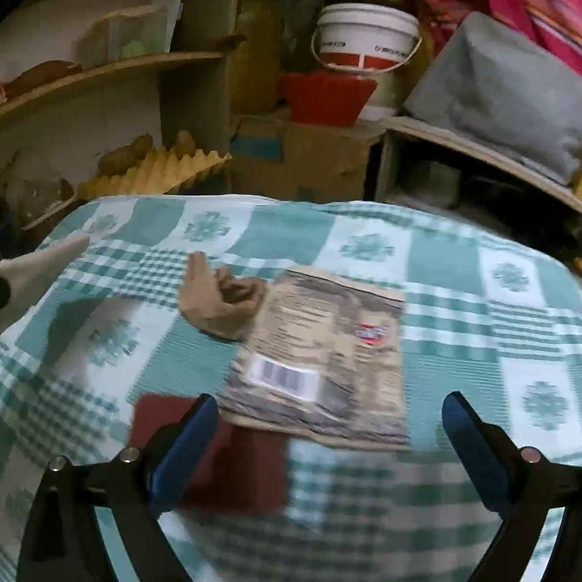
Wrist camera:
The wrapper and the red card: which is further from the camera?
=> The wrapper
Quick one: is the wrapper under 6.1 centimetres wide? (Y/N)
=> N
What depth would a depth sensor at the camera report for the brown paper? Roughly is fine. Don't use digits.
=> Fifteen centimetres
